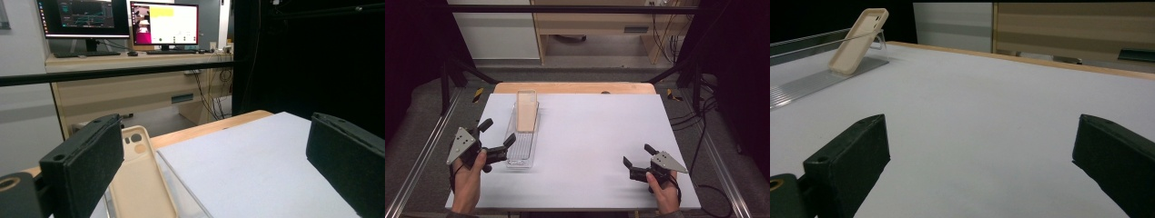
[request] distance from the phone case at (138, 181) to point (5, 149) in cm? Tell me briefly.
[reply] Close to 133 cm.
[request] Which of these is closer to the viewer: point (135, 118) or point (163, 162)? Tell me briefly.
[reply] Point (163, 162) is the nearer one.
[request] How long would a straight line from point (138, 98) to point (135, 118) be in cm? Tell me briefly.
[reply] Straight line: 76 cm.
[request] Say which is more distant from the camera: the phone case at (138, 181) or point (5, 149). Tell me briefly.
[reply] Point (5, 149) is the more distant one.
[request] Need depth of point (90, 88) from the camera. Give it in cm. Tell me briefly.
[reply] It's about 133 cm away.
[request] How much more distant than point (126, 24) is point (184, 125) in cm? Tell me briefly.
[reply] By about 42 cm.
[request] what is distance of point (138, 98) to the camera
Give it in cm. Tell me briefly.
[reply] 154 cm or so.
